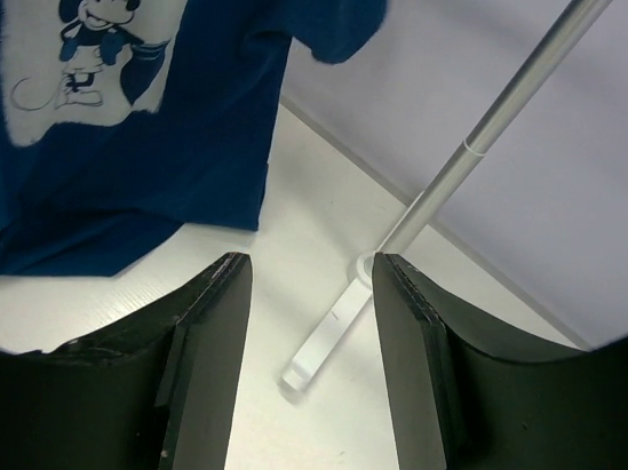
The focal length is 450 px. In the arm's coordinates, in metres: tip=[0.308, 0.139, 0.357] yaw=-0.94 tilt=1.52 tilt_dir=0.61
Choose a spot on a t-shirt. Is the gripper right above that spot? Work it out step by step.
T-shirt: pixel (117, 53)
Where the gripper would land: (183, 442)
Gap right in the picture ≈ -0.127 m
Gap up in the picture ≈ 0.266 m
Picture right, in the arm's axes = (cos(yaw), sin(yaw)) = (cos(-0.94), sin(-0.94)) = (0.590, -0.808)
Picture up, in the arm's axes = (-sin(yaw), cos(yaw)) = (0.808, 0.590)
Move = gap right × picture right + gap up × picture up = -0.127 × (0.590, -0.808) + 0.266 × (0.808, 0.590) = (0.140, 0.260) m
Target = tip + move = (0.308, 0.139) + (0.140, 0.260) = (0.448, 0.399) m
Length of the move = √(0.140² + 0.260²) = 0.295 m
Lined up (within 0.02 m)? 0.295 ≥ 0.02, so no
